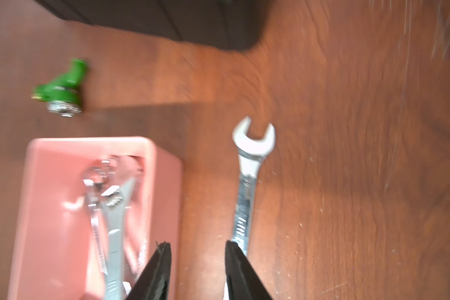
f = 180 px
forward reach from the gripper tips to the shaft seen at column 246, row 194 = 9 centimeters
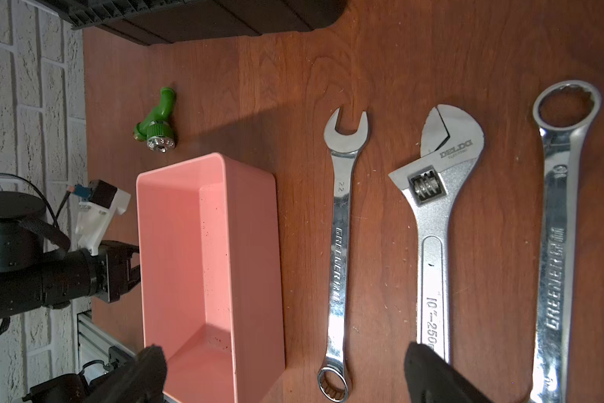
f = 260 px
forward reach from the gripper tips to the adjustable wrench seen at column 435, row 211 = 11 centimeters
